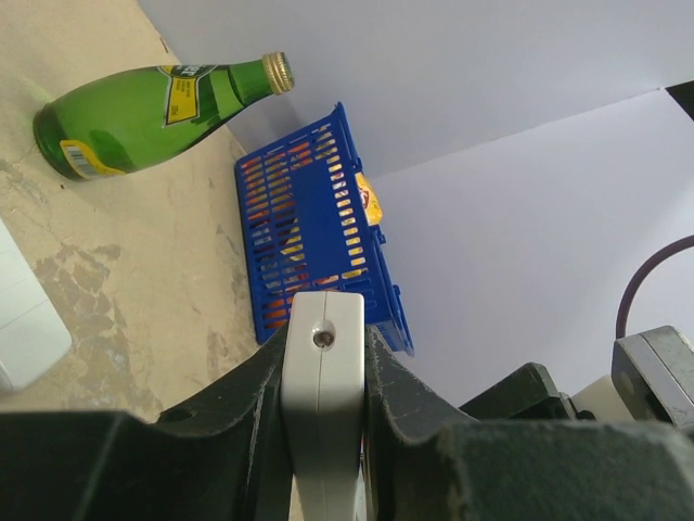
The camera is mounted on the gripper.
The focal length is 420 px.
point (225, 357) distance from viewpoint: 19 in
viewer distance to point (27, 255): 10 in
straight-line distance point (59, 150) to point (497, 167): 33 in
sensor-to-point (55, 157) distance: 12 in
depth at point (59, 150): 12 in
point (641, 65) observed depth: 33 in
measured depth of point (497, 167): 37 in
